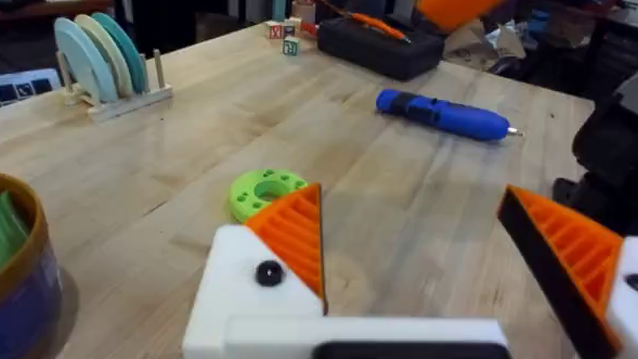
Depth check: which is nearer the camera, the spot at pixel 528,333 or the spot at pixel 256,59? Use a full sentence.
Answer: Between the spot at pixel 528,333 and the spot at pixel 256,59, the one closer to the camera is the spot at pixel 528,333.
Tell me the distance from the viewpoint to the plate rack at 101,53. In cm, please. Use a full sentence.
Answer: The distance between the camera and the plate rack at 101,53 comes out to 50.8 cm.
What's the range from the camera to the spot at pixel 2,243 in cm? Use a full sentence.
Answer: The spot at pixel 2,243 is at a depth of 25.9 cm.
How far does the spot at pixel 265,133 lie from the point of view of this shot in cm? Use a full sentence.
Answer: The depth at the spot at pixel 265,133 is 55.8 cm.
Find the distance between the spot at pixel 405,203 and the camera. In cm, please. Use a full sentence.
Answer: Relative to the camera, the spot at pixel 405,203 sits at a depth of 46.6 cm.
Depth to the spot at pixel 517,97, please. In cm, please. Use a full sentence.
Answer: The distance from the camera to the spot at pixel 517,97 is 79.3 cm.
